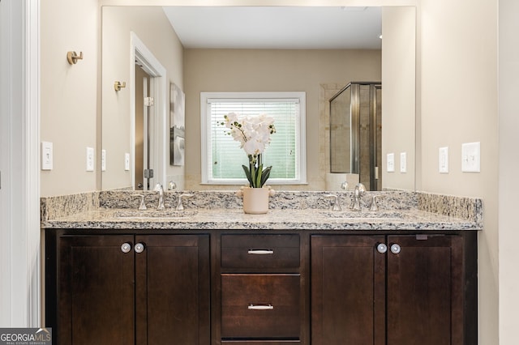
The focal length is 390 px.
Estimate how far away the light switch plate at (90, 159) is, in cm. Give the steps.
Edges: (90, 147), (90, 171)
Actual size ≈ 12.9 cm
Apparent size = 171 - 147 = 24 px
Distance from the camera = focal length × actual size / apparent size = 390 × 12.9 / 24 = 209.6 cm
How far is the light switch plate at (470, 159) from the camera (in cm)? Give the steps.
Edges: (471, 142), (471, 172)
Actual size ≈ 12.5 cm
Apparent size = 172 - 142 = 30 px
Distance from the camera = focal length × actual size / apparent size = 390 × 12.5 / 30 = 162.5 cm
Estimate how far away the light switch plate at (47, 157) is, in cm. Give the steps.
Edges: (47, 141), (47, 170)
Actual size ≈ 12.3 cm
Apparent size = 170 - 141 = 29 px
Distance from the camera = focal length × actual size / apparent size = 390 × 12.3 / 29 = 165.4 cm
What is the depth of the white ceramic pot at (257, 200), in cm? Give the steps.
Edges: (256, 187), (256, 214)
Actual size ≈ 13.4 cm
Apparent size = 214 - 187 = 27 px
Distance from the camera = focal length × actual size / apparent size = 390 × 13.4 / 27 = 193.6 cm
